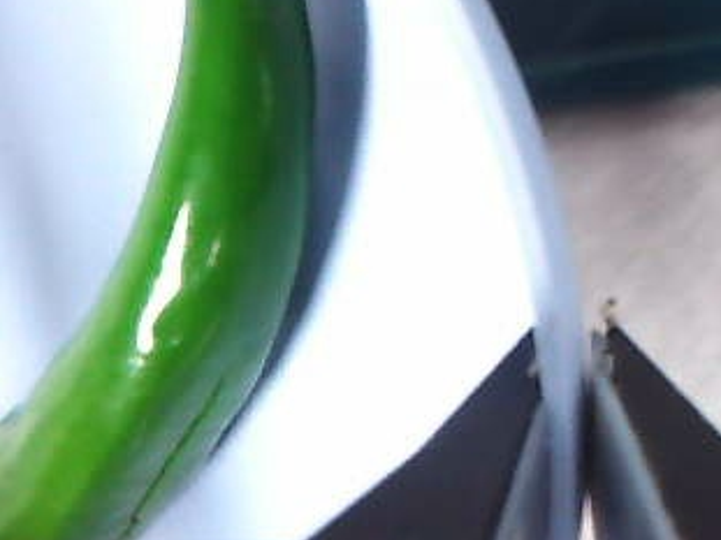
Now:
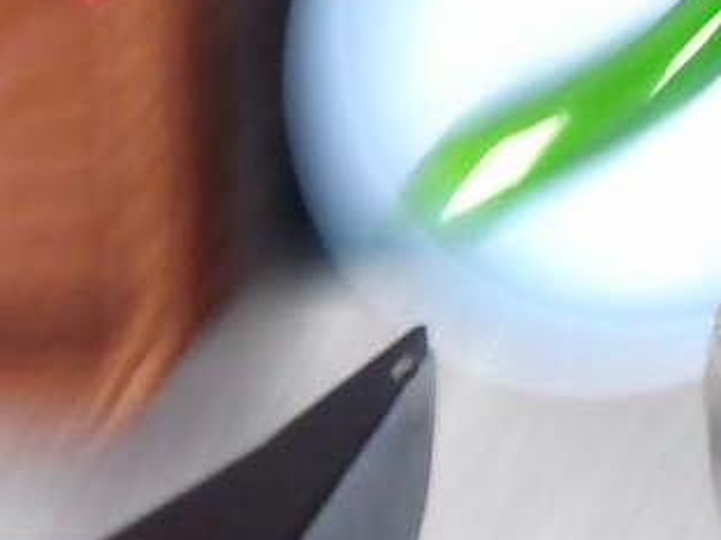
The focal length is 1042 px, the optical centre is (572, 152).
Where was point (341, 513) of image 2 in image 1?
on the gripper
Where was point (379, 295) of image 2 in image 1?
hidden
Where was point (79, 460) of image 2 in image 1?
hidden
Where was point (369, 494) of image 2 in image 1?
on the gripper
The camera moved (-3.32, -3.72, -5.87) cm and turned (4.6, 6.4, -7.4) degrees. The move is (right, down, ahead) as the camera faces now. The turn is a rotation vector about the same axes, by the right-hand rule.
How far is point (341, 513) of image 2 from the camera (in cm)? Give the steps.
Same point in image 1: it moves with the camera, so can't triangulate
Depth ≈ 9.1 cm
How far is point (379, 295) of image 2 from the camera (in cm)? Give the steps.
Same point in image 1: hidden, so can't triangulate
Depth ≈ 35.5 cm
